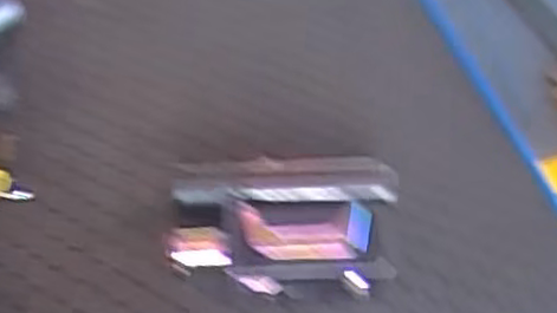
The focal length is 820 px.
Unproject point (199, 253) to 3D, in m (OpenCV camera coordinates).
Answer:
(-0.044, 0.054, 0.461)

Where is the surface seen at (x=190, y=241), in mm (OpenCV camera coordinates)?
(-49, 47, 461)

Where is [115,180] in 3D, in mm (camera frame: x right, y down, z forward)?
(-105, 15, 527)

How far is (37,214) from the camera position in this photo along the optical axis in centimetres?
51.0

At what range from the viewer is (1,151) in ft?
1.788

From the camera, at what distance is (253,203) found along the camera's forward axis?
49.1 cm

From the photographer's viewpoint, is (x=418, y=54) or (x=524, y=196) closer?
(x=524, y=196)

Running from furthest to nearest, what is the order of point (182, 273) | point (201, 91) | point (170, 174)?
point (201, 91) > point (170, 174) > point (182, 273)

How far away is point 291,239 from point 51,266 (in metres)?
0.142

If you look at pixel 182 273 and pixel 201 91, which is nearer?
pixel 182 273

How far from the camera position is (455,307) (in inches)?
18.44

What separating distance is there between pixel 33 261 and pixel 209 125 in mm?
156

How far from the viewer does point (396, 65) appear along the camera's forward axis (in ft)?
2.050

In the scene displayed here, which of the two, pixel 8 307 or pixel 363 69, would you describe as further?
pixel 363 69

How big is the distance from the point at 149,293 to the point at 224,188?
7.7cm

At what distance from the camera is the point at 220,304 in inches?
18.04

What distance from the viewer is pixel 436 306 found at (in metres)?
0.465

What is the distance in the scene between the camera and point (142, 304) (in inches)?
18.09

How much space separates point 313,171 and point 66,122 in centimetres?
19.1

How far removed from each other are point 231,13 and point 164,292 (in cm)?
26.7

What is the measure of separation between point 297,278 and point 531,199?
0.168 meters

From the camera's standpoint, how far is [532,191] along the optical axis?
1.700 feet

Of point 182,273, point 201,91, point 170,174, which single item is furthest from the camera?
point 201,91
